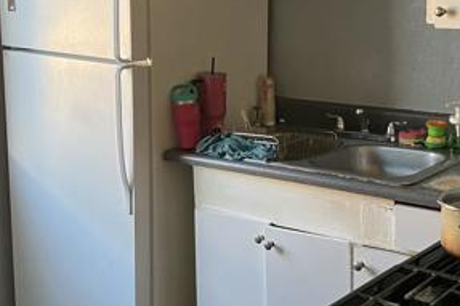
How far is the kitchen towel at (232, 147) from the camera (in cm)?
269.1
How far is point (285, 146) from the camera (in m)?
2.780
